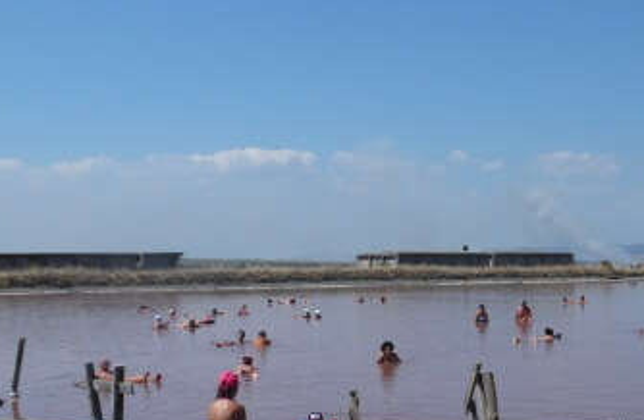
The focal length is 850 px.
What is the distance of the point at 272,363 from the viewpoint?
29317 millimetres

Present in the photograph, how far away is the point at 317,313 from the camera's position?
4571 centimetres

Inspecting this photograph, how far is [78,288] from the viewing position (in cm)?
7404

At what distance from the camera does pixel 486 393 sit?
13.9 metres

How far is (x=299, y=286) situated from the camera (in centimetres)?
7894

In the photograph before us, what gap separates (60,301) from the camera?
6288 centimetres

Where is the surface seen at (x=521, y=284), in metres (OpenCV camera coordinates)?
(18.80, 7.03, 77.74)

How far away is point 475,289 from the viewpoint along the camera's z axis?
239 ft

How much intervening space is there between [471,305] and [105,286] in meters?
34.6

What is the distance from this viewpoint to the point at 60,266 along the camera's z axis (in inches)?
3180

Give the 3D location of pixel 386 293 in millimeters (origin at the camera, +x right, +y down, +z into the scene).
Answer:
(5405, 6991, 69614)

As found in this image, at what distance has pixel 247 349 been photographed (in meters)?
33.4

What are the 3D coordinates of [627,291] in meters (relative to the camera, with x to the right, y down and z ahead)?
(25.75, 6.92, 68.41)
